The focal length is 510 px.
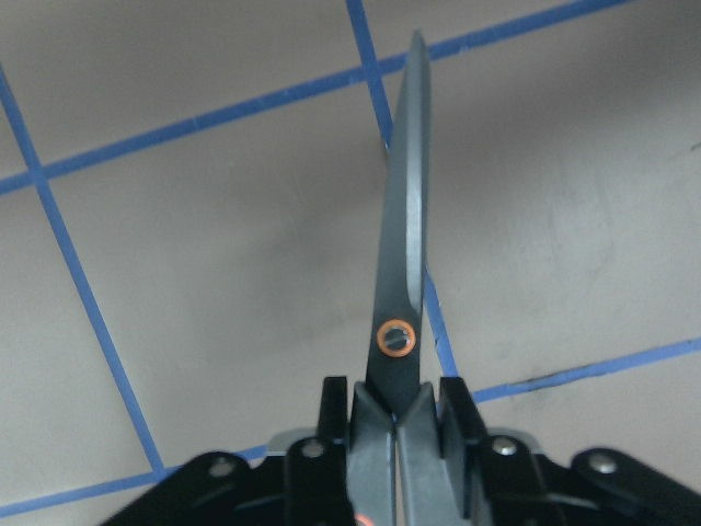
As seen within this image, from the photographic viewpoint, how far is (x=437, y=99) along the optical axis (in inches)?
13.03

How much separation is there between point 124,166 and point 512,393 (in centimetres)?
31.4

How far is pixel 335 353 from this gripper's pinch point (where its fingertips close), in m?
0.20

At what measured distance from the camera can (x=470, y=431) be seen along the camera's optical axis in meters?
0.13

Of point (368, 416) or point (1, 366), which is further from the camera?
point (1, 366)

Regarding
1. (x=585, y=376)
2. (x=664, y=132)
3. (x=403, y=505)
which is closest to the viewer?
(x=403, y=505)

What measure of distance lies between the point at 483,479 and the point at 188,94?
0.31 meters

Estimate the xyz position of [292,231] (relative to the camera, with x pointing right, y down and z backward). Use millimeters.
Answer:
(-43, -20, -347)

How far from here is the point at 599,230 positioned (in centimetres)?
34.3

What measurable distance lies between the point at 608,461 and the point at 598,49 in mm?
299

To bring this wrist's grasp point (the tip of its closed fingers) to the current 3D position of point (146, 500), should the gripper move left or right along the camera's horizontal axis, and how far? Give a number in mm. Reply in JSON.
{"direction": "left", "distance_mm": 52}

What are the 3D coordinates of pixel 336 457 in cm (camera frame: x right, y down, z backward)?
(-0.4, 4.4, -11.4)

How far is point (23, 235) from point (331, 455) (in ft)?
1.11

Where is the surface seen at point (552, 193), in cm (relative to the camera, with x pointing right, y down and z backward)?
(13.2, -4.6, -34.0)

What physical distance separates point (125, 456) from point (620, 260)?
38.8 cm

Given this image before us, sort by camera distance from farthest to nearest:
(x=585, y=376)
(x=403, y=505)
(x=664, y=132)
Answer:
(x=585, y=376)
(x=664, y=132)
(x=403, y=505)

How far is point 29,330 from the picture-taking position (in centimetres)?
36.9

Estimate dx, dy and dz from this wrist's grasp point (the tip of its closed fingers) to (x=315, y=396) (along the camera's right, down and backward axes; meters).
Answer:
(-0.040, 0.039, -0.207)

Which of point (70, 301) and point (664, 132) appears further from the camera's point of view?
point (70, 301)

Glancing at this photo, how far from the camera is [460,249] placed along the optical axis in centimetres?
34.7

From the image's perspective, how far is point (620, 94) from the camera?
32.8cm

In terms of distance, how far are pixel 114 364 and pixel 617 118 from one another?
0.39m

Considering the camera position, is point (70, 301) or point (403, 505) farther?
point (70, 301)

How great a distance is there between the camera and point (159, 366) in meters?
0.37

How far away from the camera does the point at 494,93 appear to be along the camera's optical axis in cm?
33.0

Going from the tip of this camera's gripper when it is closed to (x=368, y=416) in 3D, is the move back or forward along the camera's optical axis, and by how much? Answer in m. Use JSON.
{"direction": "back", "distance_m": 0.019}

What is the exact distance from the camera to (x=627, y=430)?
0.37 meters
